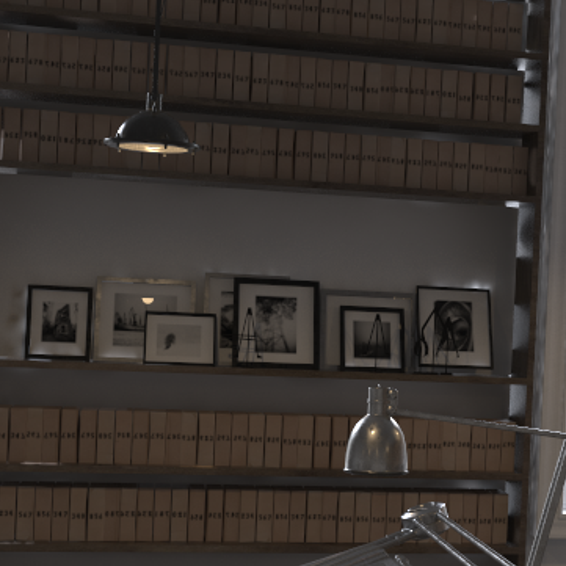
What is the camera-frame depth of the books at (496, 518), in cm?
628.6
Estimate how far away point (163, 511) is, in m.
5.906
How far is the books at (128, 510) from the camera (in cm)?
590.1
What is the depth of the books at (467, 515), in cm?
625.6
